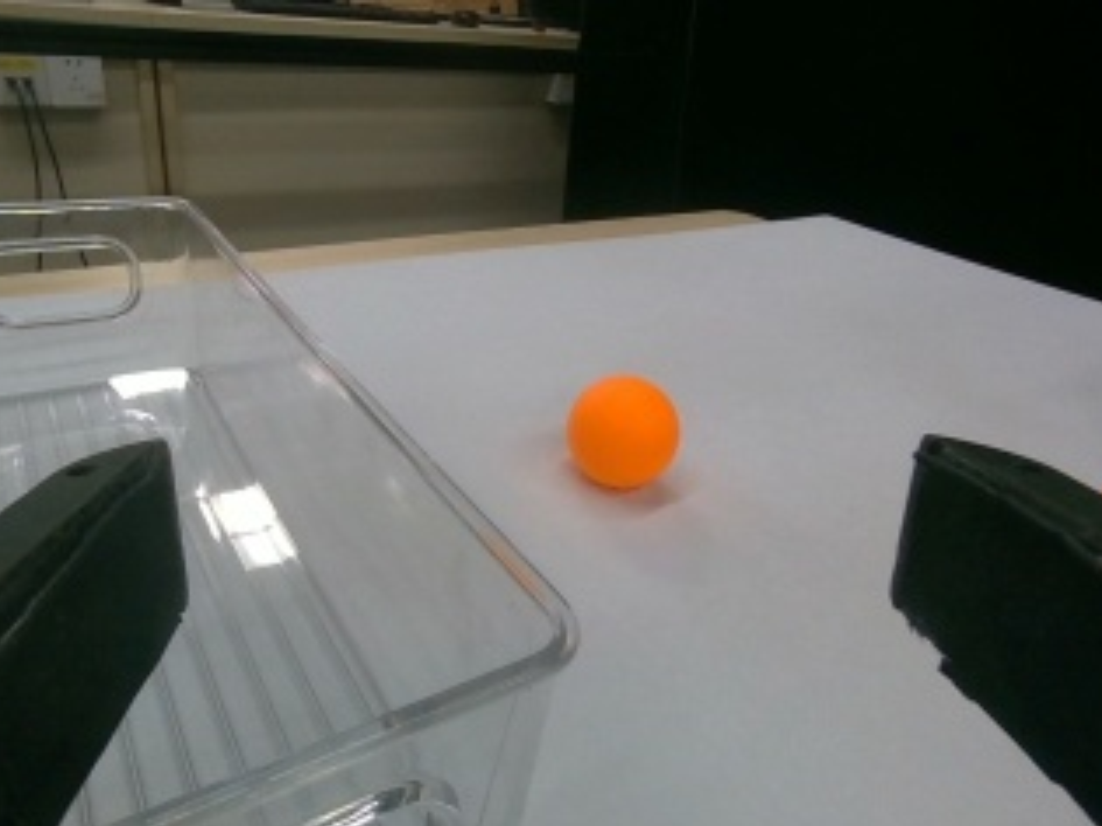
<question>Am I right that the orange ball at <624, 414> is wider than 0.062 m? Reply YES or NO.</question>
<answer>NO.</answer>
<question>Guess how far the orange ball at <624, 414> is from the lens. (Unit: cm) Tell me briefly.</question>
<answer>The depth of the orange ball at <624, 414> is 26.0 cm.</answer>
